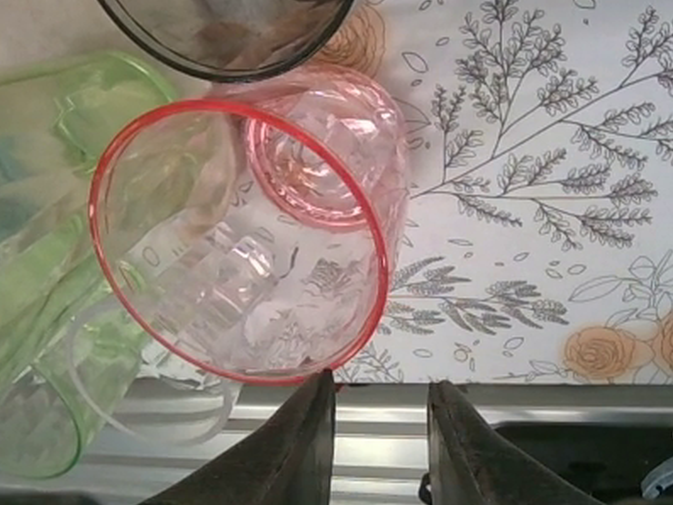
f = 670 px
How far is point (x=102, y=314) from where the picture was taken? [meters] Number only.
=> 0.268
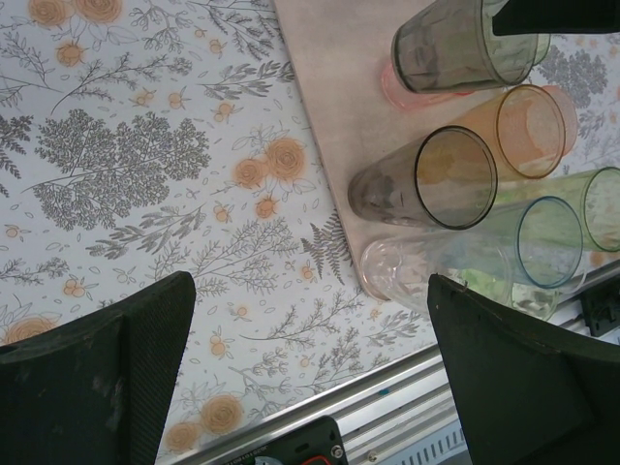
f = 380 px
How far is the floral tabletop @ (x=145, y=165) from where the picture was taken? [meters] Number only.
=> 0.353
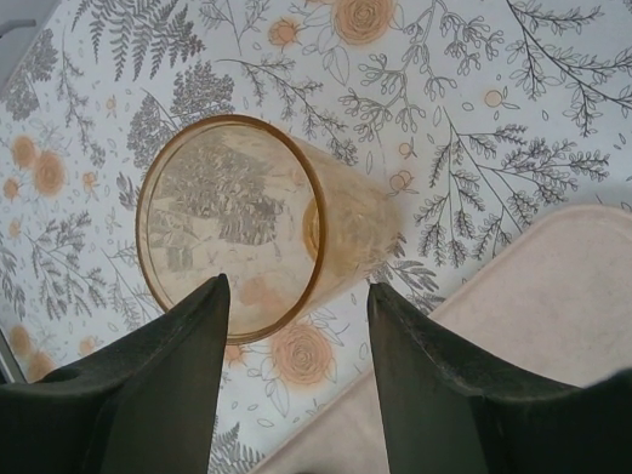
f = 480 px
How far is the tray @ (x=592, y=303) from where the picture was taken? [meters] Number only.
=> 0.244
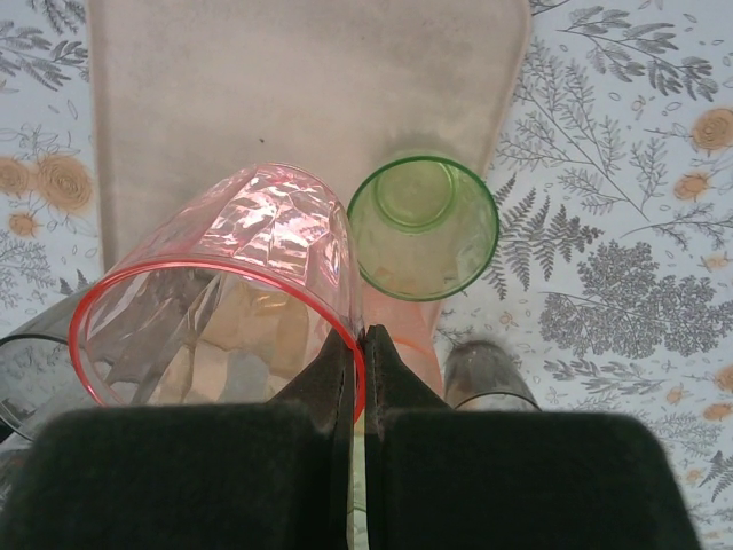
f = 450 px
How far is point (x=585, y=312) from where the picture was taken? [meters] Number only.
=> 0.364
